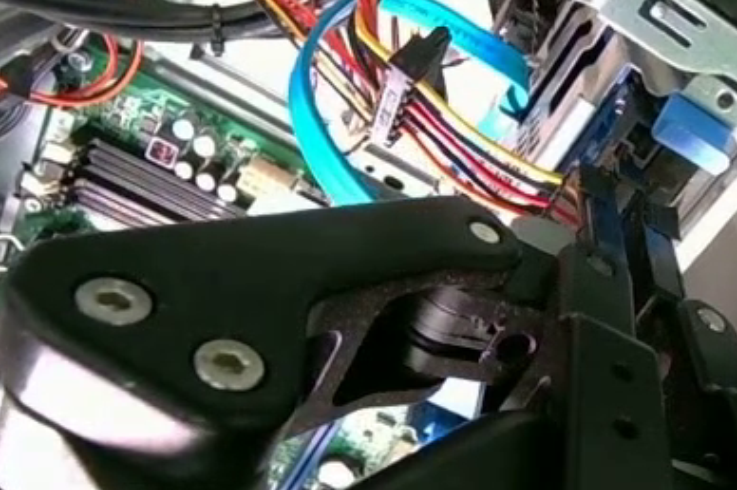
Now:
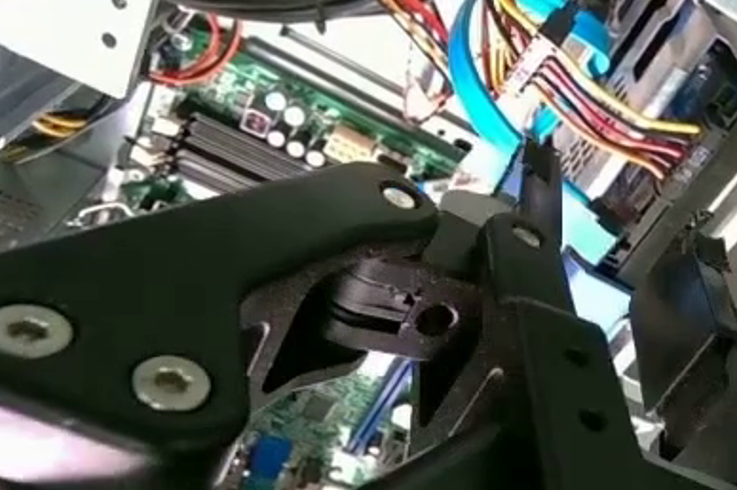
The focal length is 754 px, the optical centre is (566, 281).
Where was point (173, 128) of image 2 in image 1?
[66, 155]
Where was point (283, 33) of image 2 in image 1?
[195, 55]
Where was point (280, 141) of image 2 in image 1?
[188, 173]
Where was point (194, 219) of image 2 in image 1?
on the gripper
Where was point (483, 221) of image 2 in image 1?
moved
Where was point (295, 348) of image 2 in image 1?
on the gripper
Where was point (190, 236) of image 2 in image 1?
on the gripper
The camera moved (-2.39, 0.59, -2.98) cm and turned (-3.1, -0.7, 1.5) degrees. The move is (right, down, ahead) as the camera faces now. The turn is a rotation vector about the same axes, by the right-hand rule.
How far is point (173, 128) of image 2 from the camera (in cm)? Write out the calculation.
Same point in image 1: (66, 155)
Lens distortion: small
With the camera's turn undone = (66, 155) rotated by (3.1, 0.7, -1.5) degrees = (71, 127)
Parallax in x = 71 - 173 = -102 px
Pixels from centre = 71 - 566 = -495 px
Depth = (focal length * move right - pixels from centre * move ahead) / parallax = (754 * (-2.39) - (-495) * (-2.98)) / (-102) = (-1802.06 - 1475.1) / (-102) = -3277.16 / (-102) = 32.1 cm
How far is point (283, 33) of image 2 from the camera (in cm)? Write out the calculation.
Same point in image 1: (195, 55)
Lens distortion: small
With the camera's turn undone = (195, 55) rotated by (3.1, 0.7, -1.5) degrees = (194, 21)
Parallax in x = 194 - 283 = -89 px
Pixels from centre = 194 - 566 = -372 px
Depth = (focal length * move right - pixels from centre * move ahead) / parallax = (754 * (-2.39) - (-372) * (-2.98)) / (-89) = (-1802.06 - 1108.56) / (-89) = -2910.62 / (-89) = 32.7 cm
